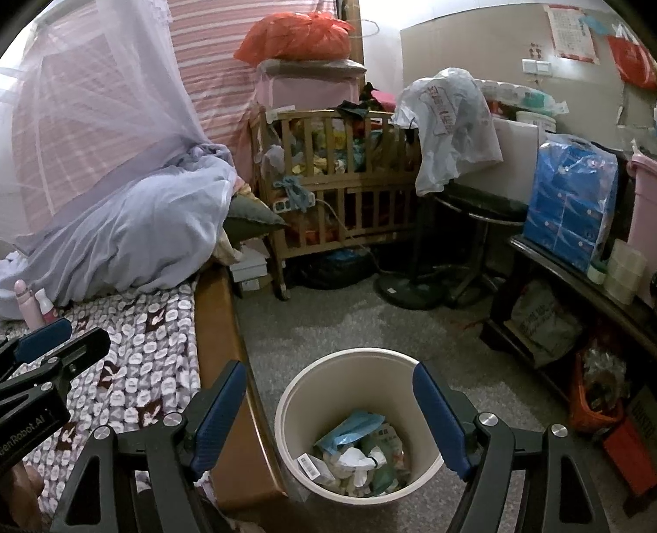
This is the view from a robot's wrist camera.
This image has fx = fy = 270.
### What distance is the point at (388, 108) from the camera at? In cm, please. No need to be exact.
122 centimetres.

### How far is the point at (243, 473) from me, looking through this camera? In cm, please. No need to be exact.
20 centimetres.

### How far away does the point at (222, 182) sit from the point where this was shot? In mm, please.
553 millimetres.

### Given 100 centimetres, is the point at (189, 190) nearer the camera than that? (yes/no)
Yes.

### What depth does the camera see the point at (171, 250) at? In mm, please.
461 millimetres.

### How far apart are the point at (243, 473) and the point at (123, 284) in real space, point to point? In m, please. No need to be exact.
0.50 metres.

